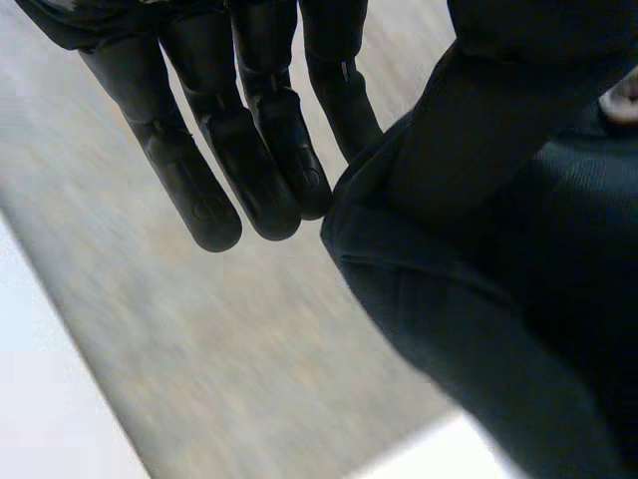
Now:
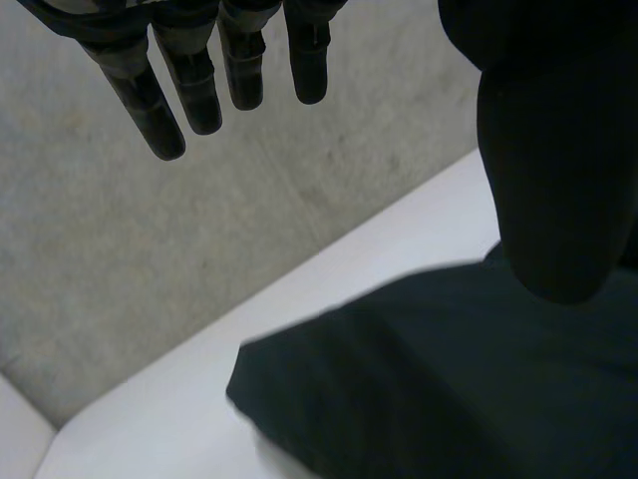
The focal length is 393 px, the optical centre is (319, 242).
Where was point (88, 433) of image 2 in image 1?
out of view
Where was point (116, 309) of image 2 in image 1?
[283, 421]
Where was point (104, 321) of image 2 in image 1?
[269, 435]
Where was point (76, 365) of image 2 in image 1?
out of view
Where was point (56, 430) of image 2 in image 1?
out of view
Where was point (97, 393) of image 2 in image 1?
out of view
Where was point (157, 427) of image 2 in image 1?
out of view
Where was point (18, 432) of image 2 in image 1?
out of view
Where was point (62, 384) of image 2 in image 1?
out of view
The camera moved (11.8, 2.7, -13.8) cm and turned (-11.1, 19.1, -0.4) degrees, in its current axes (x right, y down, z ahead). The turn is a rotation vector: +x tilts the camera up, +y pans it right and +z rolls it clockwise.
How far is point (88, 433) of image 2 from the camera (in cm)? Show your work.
Same point in image 1: out of view, so can't triangulate
Depth ≈ 58.2 cm
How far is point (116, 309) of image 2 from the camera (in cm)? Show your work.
Same point in image 1: (283, 421)
Lens distortion: small
With the camera's turn undone = (283, 421) rotated by (11.1, -19.1, 0.4) degrees = (147, 346)
Parallax in y = 346 - 309 = 37 px
Pixels from centre = 346 - 242 = 104 px
Depth = (focal length · move down - pixels from centre · move ahead) / parallax = (393 · 2.7 - 104 · (-13.8)) / 37 = (1061.1 - (-1435.2)) / 37 = 2496.3 / 37 = 67.5 cm
